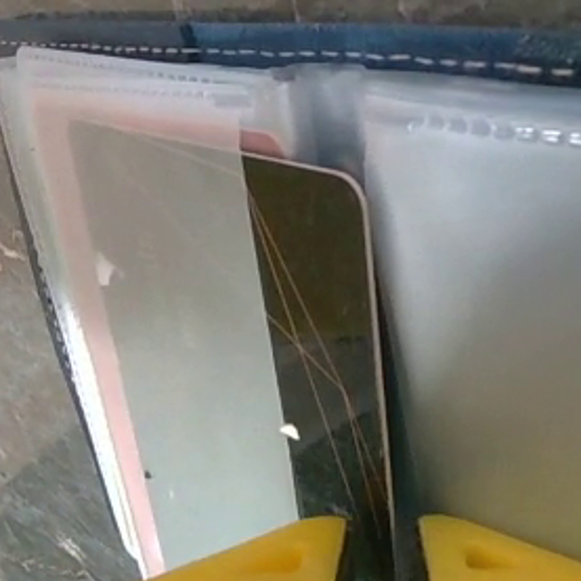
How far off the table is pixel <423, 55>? 0.000 metres
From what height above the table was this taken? 0.062 metres
